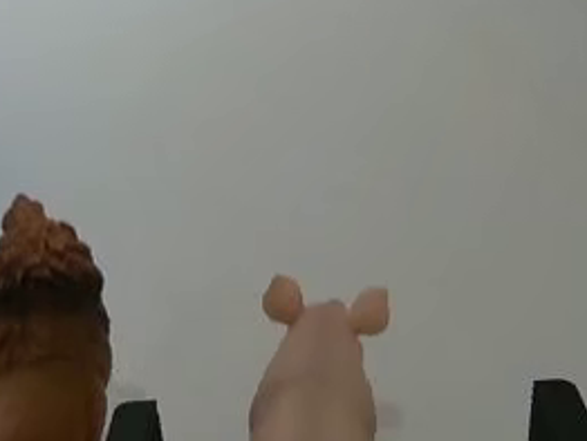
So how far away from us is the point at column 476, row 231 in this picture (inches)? Roughly 11.7 inches.
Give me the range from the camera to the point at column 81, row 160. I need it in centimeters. Close to 31.7 centimeters.
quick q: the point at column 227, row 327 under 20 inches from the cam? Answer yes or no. Yes
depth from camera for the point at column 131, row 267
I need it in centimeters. Around 28.0 centimeters.
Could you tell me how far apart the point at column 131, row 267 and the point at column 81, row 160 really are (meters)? 0.057 meters
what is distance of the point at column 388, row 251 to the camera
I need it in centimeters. 28.8 centimeters.
